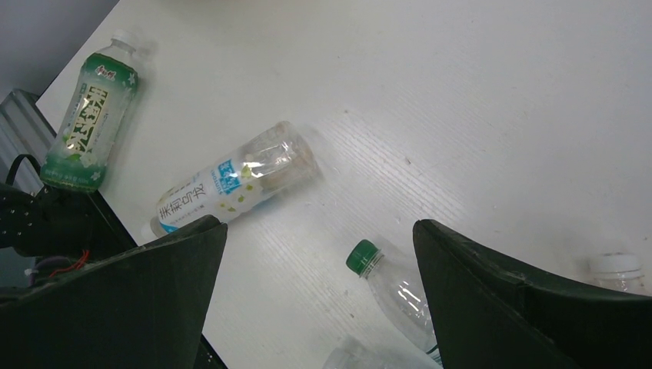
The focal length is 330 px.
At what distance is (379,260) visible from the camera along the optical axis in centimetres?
30.7

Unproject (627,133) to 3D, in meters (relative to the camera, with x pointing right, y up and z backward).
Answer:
(0.275, 0.045, -0.296)

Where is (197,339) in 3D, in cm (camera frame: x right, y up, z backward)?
(-4.6, -5.7, -12.1)

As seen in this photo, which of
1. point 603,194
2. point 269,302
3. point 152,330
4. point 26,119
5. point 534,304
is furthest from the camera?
point 26,119

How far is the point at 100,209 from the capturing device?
449mm

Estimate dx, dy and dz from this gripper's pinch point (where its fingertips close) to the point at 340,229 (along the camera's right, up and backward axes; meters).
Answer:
(0.020, -0.031, -0.205)

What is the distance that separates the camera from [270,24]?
42.4cm

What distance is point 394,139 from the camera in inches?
13.95

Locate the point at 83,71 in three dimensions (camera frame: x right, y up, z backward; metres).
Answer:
(-0.302, 0.141, -0.412)

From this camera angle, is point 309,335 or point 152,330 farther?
point 309,335

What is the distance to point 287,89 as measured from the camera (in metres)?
0.400

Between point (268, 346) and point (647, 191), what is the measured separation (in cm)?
38.6

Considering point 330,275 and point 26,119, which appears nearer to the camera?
point 330,275

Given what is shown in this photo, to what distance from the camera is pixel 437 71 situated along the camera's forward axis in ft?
1.159

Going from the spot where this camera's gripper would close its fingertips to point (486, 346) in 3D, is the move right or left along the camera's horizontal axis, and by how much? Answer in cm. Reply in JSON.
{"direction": "right", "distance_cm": 4.5}

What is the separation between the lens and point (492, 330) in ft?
0.267

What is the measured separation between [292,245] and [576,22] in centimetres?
36.5

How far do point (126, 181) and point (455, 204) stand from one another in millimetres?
414

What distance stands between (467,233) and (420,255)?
0.205m

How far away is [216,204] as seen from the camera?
33.7cm

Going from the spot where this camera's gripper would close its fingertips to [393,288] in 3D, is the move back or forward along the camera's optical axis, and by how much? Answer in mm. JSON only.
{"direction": "forward", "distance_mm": 149}

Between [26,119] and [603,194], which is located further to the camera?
[26,119]

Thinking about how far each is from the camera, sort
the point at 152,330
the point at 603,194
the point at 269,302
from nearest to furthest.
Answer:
the point at 152,330 < the point at 603,194 < the point at 269,302

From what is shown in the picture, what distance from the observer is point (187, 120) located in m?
0.434

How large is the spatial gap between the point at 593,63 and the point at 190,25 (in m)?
0.479

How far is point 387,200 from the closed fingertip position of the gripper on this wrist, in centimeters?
20.8

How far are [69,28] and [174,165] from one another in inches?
13.07
